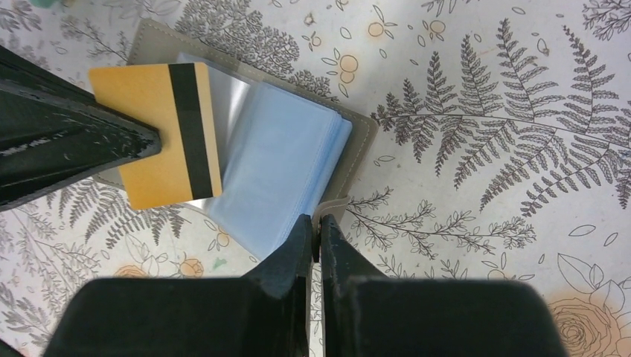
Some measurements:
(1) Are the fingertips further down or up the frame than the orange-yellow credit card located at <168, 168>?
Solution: down
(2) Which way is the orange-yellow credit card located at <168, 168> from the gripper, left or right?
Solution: left
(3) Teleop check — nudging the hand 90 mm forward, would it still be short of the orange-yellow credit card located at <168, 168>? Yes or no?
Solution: no
